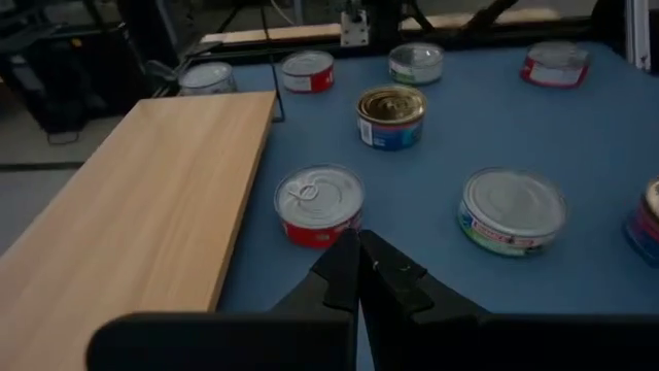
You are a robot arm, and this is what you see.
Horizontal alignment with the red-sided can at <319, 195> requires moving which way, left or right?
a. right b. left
b
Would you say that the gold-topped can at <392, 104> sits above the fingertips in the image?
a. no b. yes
b
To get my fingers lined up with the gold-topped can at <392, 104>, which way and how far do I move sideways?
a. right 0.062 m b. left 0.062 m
a
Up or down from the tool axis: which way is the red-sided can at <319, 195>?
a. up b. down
b
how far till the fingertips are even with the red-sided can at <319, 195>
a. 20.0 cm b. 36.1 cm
a
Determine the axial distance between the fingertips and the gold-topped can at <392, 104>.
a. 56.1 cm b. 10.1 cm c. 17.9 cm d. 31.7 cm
d
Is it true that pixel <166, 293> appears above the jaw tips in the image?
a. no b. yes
a
